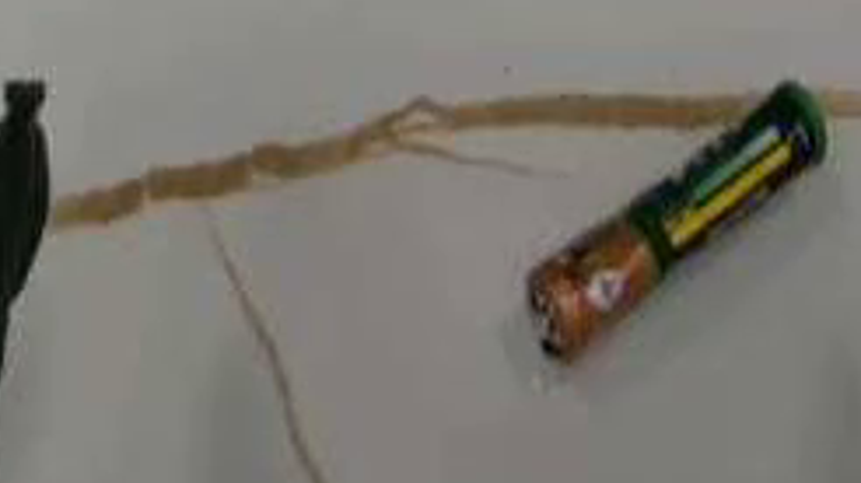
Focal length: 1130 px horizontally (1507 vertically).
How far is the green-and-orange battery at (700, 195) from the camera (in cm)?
13.9
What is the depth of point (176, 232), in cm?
14.8
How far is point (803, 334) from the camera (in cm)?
13.8
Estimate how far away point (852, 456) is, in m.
0.130
